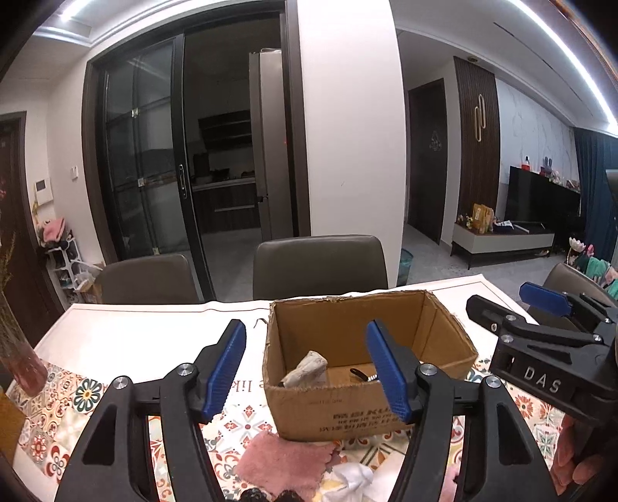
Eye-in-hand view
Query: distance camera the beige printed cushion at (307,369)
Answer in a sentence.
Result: The beige printed cushion at (307,369) sits 25.9 centimetres from the camera.
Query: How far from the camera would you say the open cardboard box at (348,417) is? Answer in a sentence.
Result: The distance between the camera and the open cardboard box at (348,417) comes out to 21.9 centimetres.
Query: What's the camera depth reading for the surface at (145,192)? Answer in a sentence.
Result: Along the camera's viewing axis, the surface at (145,192) is 128.0 centimetres out.
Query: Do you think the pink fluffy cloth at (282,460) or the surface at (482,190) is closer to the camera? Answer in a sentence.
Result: The nearer to the camera, of the pink fluffy cloth at (282,460) and the surface at (482,190), is the pink fluffy cloth at (282,460).
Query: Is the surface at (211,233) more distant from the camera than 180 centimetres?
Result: Yes.
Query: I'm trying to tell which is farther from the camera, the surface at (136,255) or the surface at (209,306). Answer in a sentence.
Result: Depth comparison of the surface at (136,255) and the surface at (209,306): the farther is the surface at (136,255).
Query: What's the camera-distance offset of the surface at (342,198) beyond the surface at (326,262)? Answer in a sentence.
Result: Measured from the camera, the surface at (342,198) sits behind the surface at (326,262) by 66.8 centimetres.
